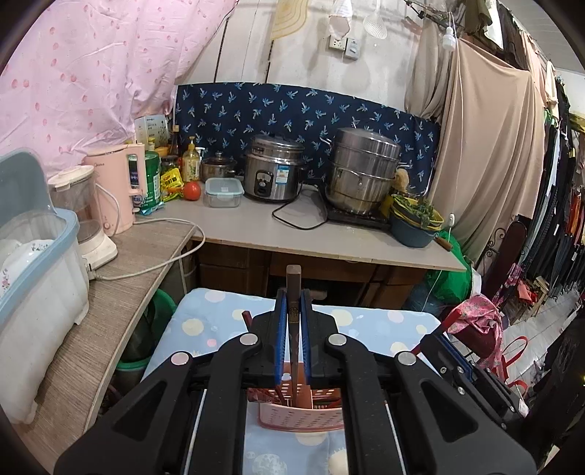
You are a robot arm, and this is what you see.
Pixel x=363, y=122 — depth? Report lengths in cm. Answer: 99.5 cm
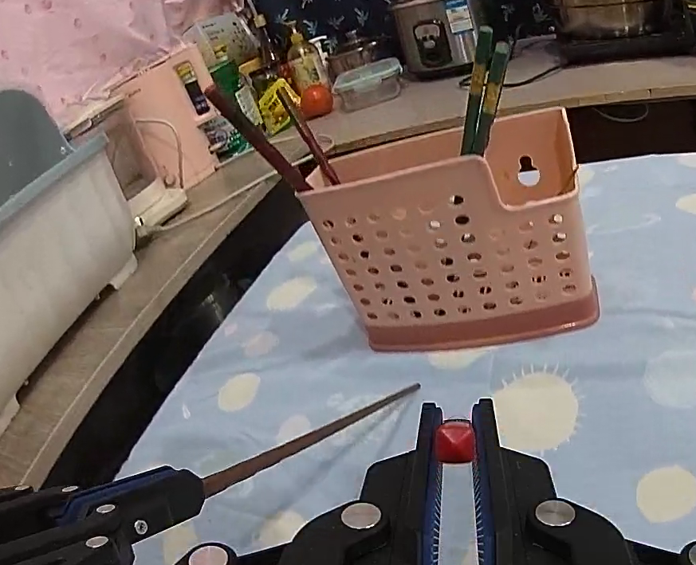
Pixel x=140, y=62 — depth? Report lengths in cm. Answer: 96.7 cm
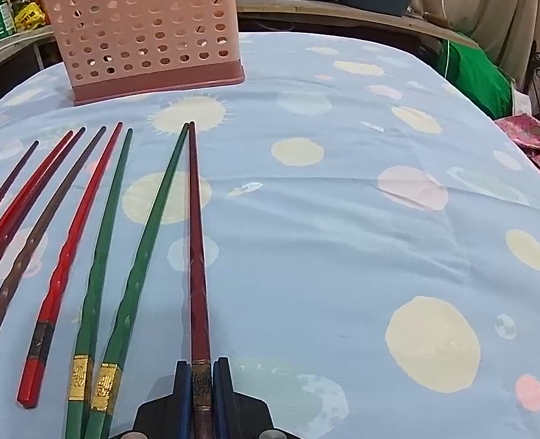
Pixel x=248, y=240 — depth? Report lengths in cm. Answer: 17.2 cm
